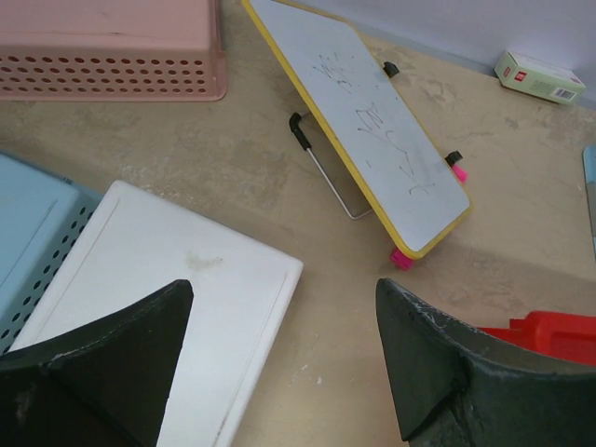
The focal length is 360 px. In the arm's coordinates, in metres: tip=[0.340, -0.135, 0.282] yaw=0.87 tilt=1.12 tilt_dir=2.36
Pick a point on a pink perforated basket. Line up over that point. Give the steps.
Pink perforated basket: at (67, 50)
Where the gripper would land: (255, 311)
Gap right in the picture ≈ -0.195 m
Gap up in the picture ≈ 0.250 m
Picture right, in the arm's axes = (cos(yaw), sin(yaw)) = (cos(0.87), sin(0.87)) = (0.645, 0.764)
Picture up, in the arm's axes = (-sin(yaw), cos(yaw)) = (-0.764, 0.645)
Move = gap right · picture right + gap up · picture up = -0.195 · (0.645, 0.764) + 0.250 · (-0.764, 0.645) = (-0.317, 0.012) m
Target = tip + move = (0.340, -0.135) + (-0.317, 0.012) = (0.023, -0.123) m
Length of the move = √((-0.317)² + 0.012²) = 0.317 m
Lined up to begin with (within 0.02 m)? 0.317 ≥ 0.02, so no
